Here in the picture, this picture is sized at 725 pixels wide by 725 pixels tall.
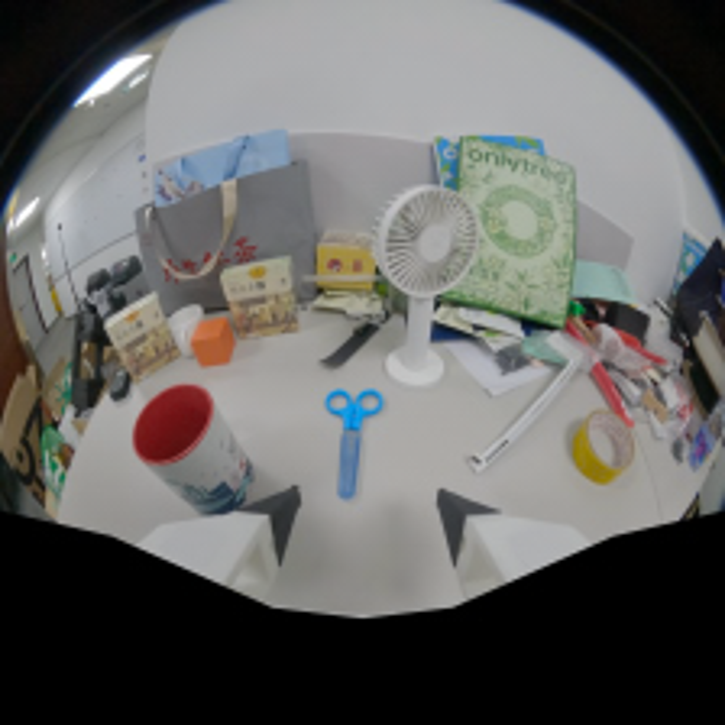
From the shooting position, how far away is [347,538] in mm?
193

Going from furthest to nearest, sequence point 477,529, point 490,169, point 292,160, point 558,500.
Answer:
point 292,160 → point 490,169 → point 558,500 → point 477,529

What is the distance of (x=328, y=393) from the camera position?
0.308m

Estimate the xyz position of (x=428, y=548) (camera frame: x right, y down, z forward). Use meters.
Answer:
(0.052, 0.144, 0.183)

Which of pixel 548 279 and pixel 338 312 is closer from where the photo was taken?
pixel 548 279

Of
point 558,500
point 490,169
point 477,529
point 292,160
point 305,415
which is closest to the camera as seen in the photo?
point 477,529

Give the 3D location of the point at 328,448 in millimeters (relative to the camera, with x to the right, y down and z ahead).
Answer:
(-33, 80, 261)

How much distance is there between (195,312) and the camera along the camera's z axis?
1.266 feet

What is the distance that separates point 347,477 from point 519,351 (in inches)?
10.71

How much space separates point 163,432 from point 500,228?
0.485 m

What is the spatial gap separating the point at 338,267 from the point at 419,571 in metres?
0.417

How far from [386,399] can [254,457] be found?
0.153 meters

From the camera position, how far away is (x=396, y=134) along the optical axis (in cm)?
36.8

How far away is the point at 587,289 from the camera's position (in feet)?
1.271

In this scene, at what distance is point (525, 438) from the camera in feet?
0.835

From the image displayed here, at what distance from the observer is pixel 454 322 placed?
38.0 centimetres

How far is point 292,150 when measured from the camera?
0.380 metres

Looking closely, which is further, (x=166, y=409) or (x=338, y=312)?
(x=338, y=312)

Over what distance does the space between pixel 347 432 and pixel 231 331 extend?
240 mm

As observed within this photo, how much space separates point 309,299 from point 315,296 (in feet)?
0.040

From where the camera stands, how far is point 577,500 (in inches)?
7.40

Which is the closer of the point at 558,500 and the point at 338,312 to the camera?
the point at 558,500

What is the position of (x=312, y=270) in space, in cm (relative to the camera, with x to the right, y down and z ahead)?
(-8.0, -14.9, 42.6)
